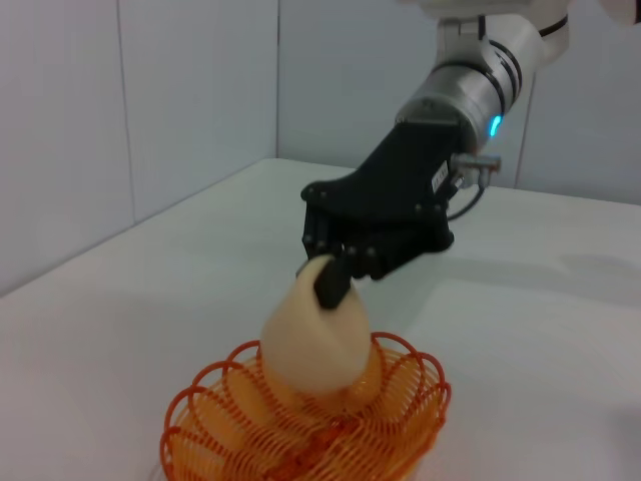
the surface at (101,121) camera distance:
63.4 cm
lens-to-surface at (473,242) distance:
74.3 cm
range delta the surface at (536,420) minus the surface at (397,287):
-17.0 cm
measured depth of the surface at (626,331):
57.4 cm
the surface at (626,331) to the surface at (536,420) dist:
18.5 cm
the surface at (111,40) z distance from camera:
62.8 cm
